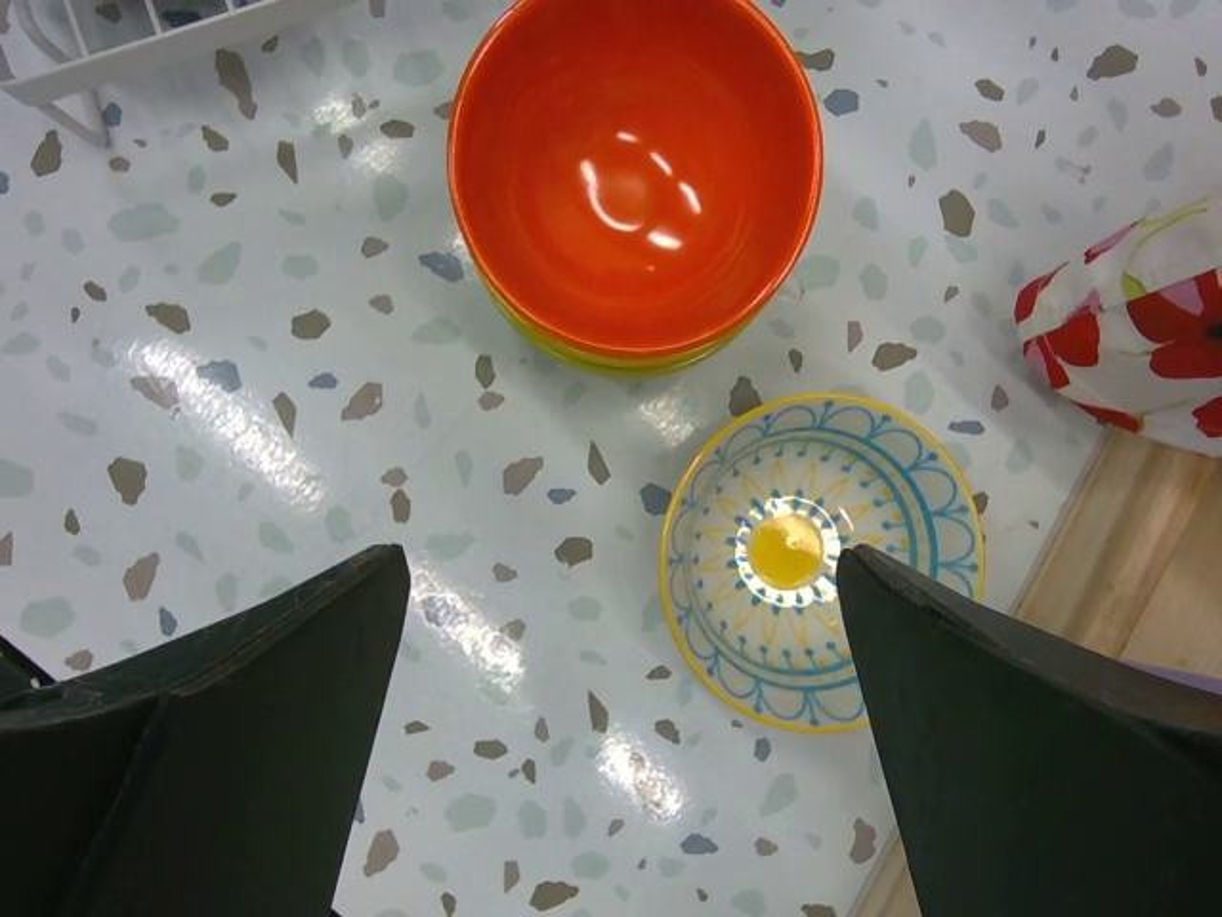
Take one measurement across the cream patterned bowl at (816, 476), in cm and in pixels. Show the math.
Real size ≈ 12.2 cm
Edges: (702, 679), (923, 428)
Apparent size = √((923 − 702)² + (679 − 428)²) = 334 px
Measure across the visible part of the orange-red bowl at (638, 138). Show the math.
Real size ≈ 10.8 cm
Edges: (449, 181), (821, 181)
Apparent size = 821 − 449 = 372 px
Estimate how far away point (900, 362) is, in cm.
32.9
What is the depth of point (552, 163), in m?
0.242
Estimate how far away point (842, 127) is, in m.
0.328
